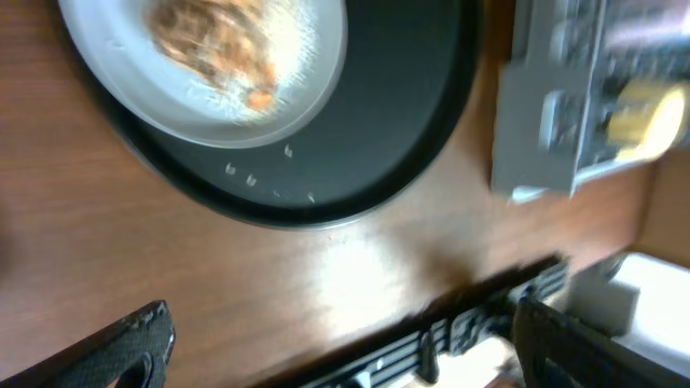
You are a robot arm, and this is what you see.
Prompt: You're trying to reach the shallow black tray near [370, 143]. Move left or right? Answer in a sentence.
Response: Aligning the TCP with the shallow black tray near [370, 143] requires a shift to the right.

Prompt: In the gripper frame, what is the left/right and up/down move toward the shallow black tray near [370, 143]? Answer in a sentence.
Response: The sideways and vertical offset from the gripper's axis to the shallow black tray near [370, 143] is 2.5 cm to the right and 4.0 cm down.

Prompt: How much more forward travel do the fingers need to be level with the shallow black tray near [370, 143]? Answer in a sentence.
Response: Along the gripper's pointing direction, the shallow black tray near [370, 143] lies ahead of the fingertips by 27.7 cm.

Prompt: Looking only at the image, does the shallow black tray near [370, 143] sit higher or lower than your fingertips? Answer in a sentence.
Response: In the image, the shallow black tray near [370, 143] appears higher than the fingertips.

